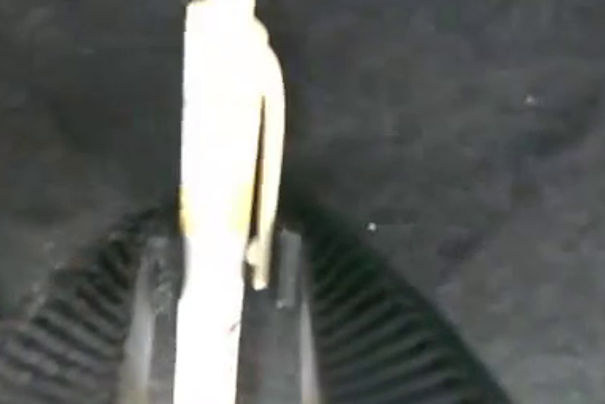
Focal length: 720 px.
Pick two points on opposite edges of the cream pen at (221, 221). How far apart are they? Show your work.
Actual size: about 1.5 cm
Opposite edges: (180, 220), (273, 223)
Size in the image = sqrt((273 - 180)^2 + (223 - 220)^2) = 93 px
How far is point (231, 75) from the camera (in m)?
0.10
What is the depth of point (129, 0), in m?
0.10
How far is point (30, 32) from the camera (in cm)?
10.3
